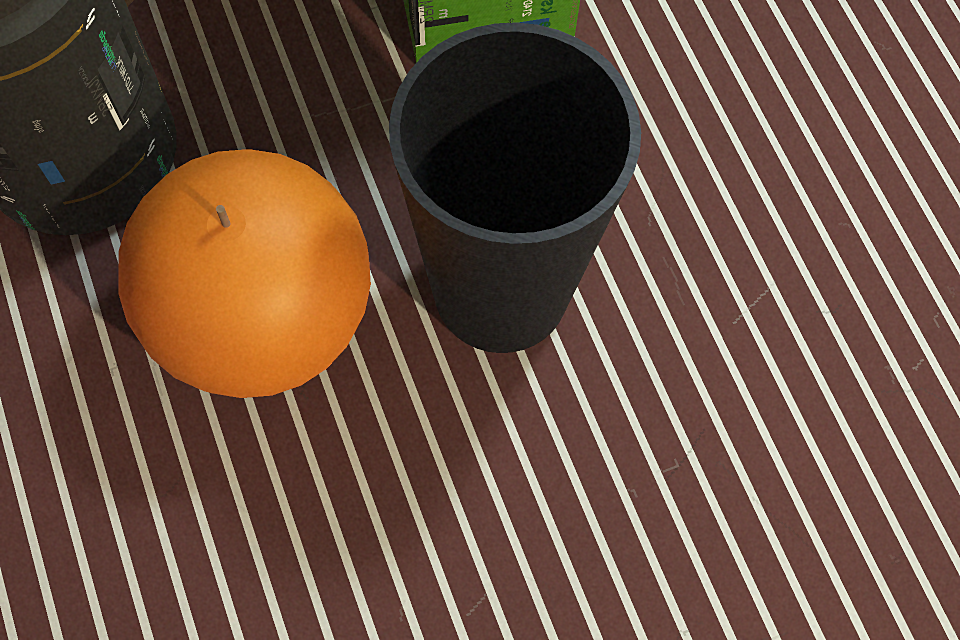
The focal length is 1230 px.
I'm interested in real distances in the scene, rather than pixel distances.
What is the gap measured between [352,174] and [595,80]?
0.136m

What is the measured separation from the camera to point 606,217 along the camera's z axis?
1.105 feet

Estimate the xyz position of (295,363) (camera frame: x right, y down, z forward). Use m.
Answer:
(-0.057, 0.014, 0.382)

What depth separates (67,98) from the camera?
0.371 m

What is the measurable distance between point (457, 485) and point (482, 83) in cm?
13.6

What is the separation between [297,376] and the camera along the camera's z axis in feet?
1.276

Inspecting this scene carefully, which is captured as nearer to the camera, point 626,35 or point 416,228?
point 416,228

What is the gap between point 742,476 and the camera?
41.9 cm

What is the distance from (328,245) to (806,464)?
0.590ft

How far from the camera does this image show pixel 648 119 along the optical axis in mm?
470

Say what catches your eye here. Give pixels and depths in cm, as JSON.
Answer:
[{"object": "cup", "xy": [511, 169], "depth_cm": 41.0}]

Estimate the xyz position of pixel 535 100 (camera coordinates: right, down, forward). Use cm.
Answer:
(1.7, -6.7, 37.5)

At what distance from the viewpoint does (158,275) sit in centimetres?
36.9

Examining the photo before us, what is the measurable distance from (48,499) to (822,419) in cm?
26.6

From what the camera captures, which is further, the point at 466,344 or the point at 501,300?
the point at 466,344

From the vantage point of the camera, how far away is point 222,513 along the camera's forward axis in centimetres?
41.2

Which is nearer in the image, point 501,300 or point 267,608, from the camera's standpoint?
point 501,300

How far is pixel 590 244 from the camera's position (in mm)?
352
